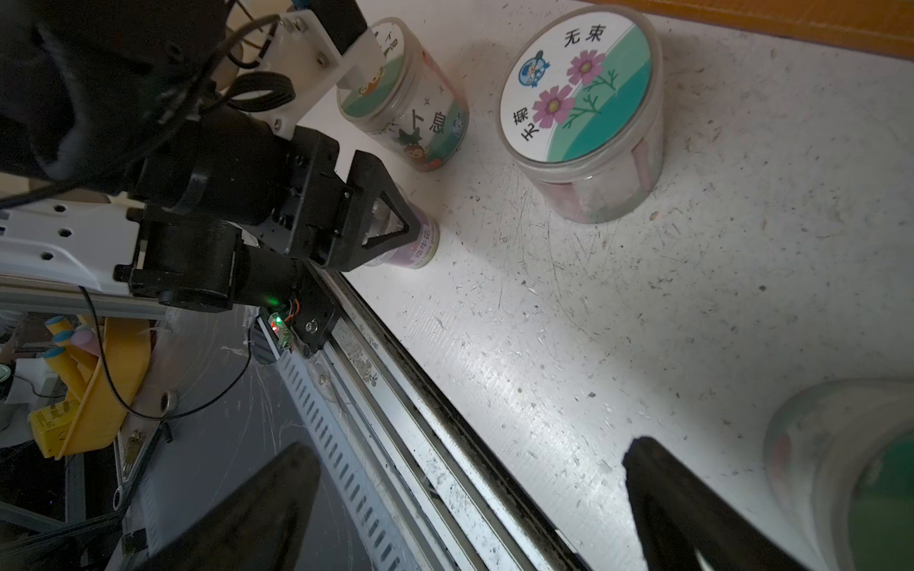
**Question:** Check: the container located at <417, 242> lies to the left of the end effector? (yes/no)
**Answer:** yes

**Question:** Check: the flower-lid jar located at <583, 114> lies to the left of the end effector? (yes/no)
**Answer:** no

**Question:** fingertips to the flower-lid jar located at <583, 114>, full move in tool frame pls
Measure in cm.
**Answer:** right: 5.6 cm, up: 8.5 cm and forward: 11.0 cm

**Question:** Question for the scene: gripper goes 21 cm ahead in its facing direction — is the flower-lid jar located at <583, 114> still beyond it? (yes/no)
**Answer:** no

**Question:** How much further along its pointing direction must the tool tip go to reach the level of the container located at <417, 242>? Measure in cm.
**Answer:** 19.2 cm

